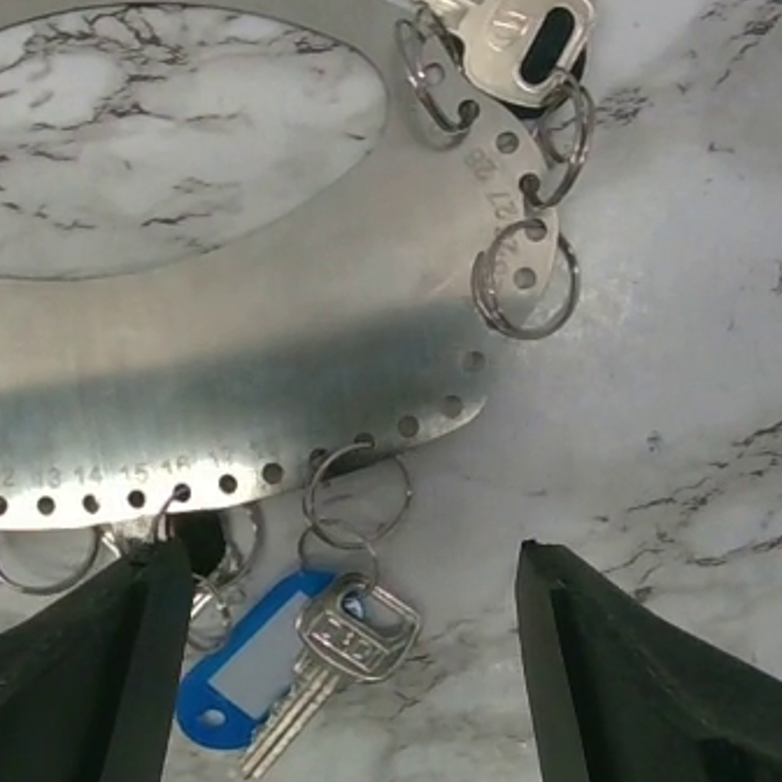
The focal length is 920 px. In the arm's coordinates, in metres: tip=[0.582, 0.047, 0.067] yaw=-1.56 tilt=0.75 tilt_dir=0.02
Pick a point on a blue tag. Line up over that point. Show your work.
Blue tag: pixel (229, 690)
Spot straight below the gripper: (359, 513)
Error right in the picture ≈ -0.029 m
Error up in the picture ≈ -0.039 m
Picture right, in the arm's axes = (cos(yaw), sin(yaw)) = (cos(-1.56), sin(-1.56)) = (0.011, -1.000)
Picture up, in the arm's axes = (-sin(yaw), cos(yaw)) = (1.000, 0.011)
Move = error right · picture right + error up · picture up = -0.029 · (0.011, -1.000) + (-0.039) · (1.000, 0.011) = (-0.039, 0.029) m
Goal = tip + move = (0.582, 0.047) + (-0.039, 0.029) = (0.543, 0.076) m
Distance to move = √((-0.039)² + 0.029²) = 0.049 m
Lined up already (within 0.02 m)? 0.049 ≥ 0.02, so no
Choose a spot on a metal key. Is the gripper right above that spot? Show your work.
Metal key: pixel (499, 15)
Spot straight below the gripper: (359, 513)
Error right in the picture ≈ 0.029 m
Error up in the picture ≈ 0.099 m
Picture right, in the arm's axes = (cos(yaw), sin(yaw)) = (cos(-1.56), sin(-1.56)) = (0.011, -1.000)
Picture up, in the arm's axes = (-sin(yaw), cos(yaw)) = (1.000, 0.011)
Move = error right · picture right + error up · picture up = 0.029 · (0.011, -1.000) + 0.099 · (1.000, 0.011) = (0.099, -0.028) m
Goal = tip + move = (0.582, 0.047) + (0.099, -0.028) = (0.681, 0.019) m
Distance to move = √(0.099² + (-0.028)²) = 0.103 m
Lined up (within 0.02 m)? 0.103 ≥ 0.02, so no
